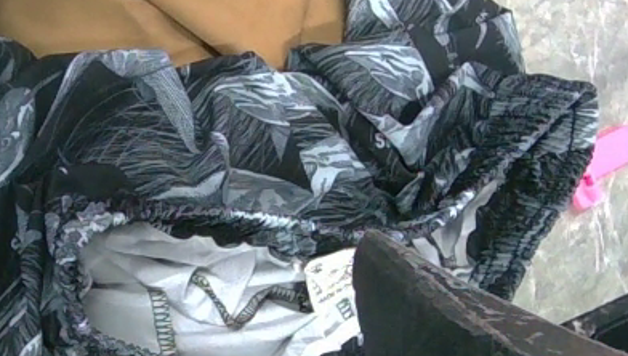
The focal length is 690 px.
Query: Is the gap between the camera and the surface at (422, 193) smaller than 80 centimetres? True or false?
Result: true
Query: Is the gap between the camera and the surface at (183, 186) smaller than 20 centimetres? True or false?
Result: false
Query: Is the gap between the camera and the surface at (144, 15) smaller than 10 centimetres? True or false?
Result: false
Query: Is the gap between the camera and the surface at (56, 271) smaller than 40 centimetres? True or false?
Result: true
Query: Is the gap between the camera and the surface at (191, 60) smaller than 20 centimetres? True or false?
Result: false
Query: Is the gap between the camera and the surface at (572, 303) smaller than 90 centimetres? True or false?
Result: true
